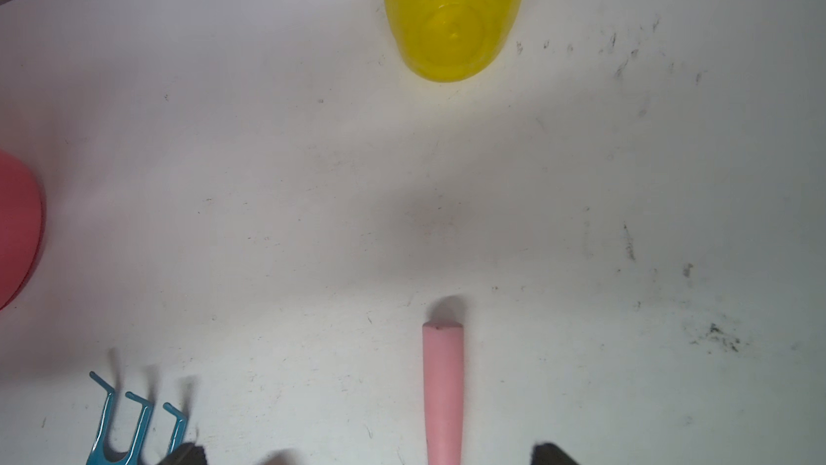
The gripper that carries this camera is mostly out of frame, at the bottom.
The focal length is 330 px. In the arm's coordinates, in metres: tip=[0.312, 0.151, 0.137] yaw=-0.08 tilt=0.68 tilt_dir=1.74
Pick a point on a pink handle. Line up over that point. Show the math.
Pink handle: at (444, 354)
Where the gripper would land: (409, 391)
Offset right in the image ≈ 0.023 m
Offset up in the image ≈ 0.023 m
Image right, in the arm's axes = (cos(yaw), sin(yaw)) = (cos(-0.08), sin(-0.08)) = (0.997, -0.080)
Image up, in the arm's axes = (-sin(yaw), cos(yaw)) = (0.080, 0.997)
Move = offset right * image right + offset up * image up = 0.023 * (0.997, -0.080) + 0.023 * (0.080, 0.997) = (0.025, 0.021) m
Target = tip + move = (0.312, 0.151) + (0.025, 0.021) = (0.337, 0.172) m
Distance to move = sqrt(0.025^2 + 0.021^2) = 0.033 m
Already lined up (within 0.02 m)? 0.033 >= 0.02, so no
